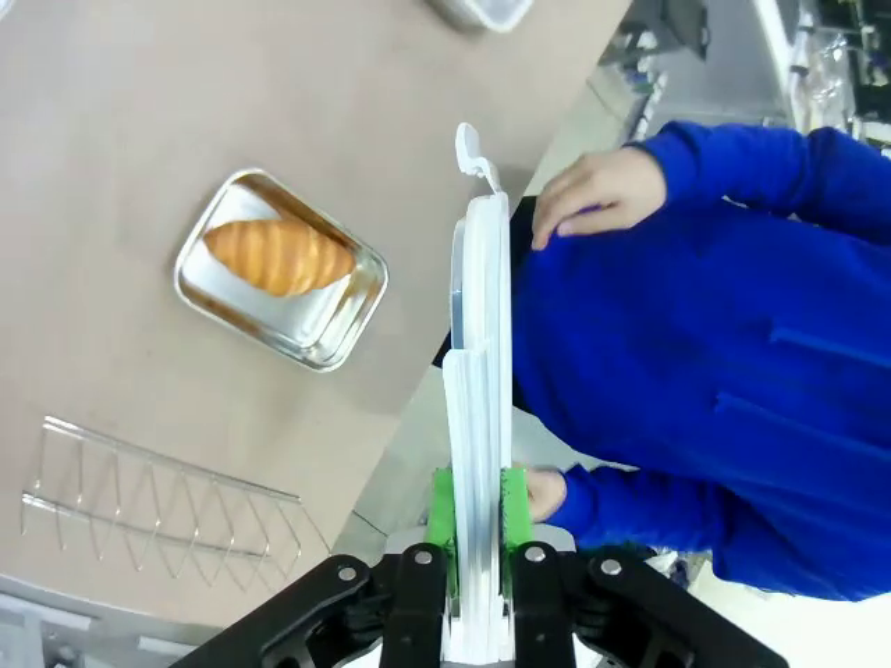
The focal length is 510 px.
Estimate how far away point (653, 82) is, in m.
2.090
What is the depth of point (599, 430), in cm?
54.1
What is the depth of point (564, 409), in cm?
57.3
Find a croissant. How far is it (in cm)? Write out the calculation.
Position in the image: (286, 258)
Endpoints: (278, 220), (280, 296)
Apparent size = √((280 − 278)² + (296 − 220)²) = 76 px
Actual size ≈ 6.9 cm
Distance = focal length × actual size ÷ apparent size = 510 × 6.9 ÷ 76 = 46.3 cm
